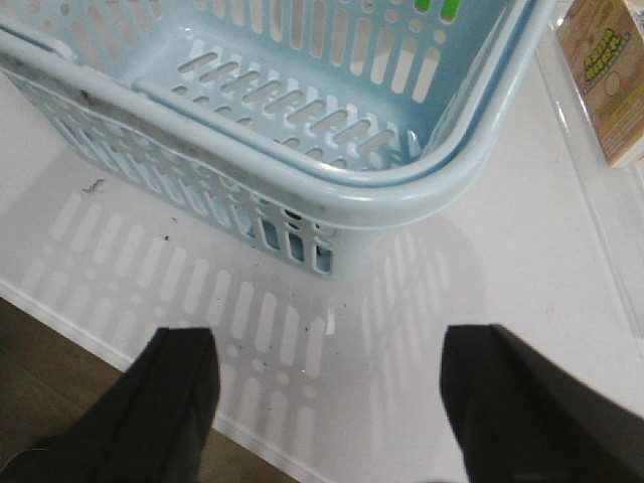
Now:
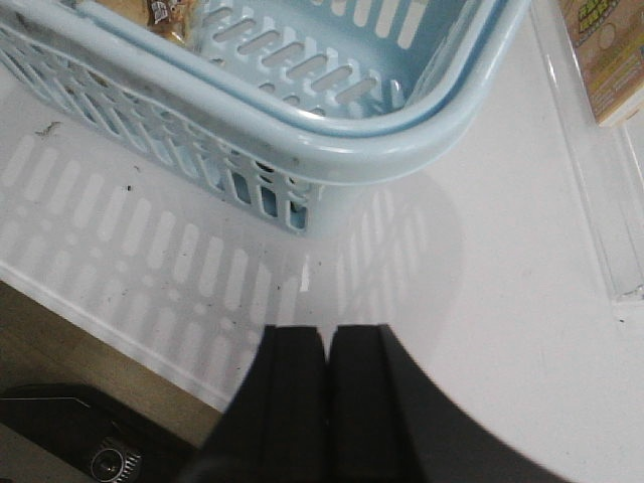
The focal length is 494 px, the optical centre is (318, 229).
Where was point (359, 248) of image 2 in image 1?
[383, 289]
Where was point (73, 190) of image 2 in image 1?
[116, 241]
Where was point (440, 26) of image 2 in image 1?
[451, 81]
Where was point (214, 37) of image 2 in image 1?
[244, 98]
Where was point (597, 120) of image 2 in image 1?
[609, 161]
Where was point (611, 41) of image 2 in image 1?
[617, 88]
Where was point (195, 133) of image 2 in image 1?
[229, 186]
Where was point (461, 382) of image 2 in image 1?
hidden
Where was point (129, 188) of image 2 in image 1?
[166, 238]
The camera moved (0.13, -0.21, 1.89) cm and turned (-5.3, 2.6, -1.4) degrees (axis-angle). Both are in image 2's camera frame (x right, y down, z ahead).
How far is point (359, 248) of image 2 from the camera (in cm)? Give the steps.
Match in image 1: (383, 289)
Lens distortion: small
With the camera's turn undone = (383, 289) rotated by (5.3, -2.6, 1.4) degrees = (359, 244)
Disparity in y = 244 - 248 = -4 px, too small to triangulate
Estimated depth: about 35.0 cm
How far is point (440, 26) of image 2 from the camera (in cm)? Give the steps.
Match in image 1: (451, 81)
Lens distortion: small
With the camera's turn undone = (451, 81) rotated by (5.3, -2.6, 1.4) degrees = (435, 35)
Disparity in y = 35 - 26 = 9 px, too small to triangulate
Estimated depth: about 33.9 cm
